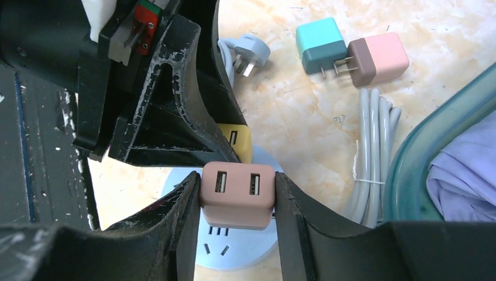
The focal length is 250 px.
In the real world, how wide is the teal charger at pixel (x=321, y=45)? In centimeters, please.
Approximately 4.3 centimeters
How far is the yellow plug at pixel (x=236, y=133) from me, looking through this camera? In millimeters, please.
Approximately 183 millimeters
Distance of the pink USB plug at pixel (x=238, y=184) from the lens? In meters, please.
Approximately 0.132 meters
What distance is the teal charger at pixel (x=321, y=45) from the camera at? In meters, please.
Approximately 0.245 meters
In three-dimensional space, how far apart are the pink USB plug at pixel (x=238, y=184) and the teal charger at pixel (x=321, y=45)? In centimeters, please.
Approximately 17.9 centimeters
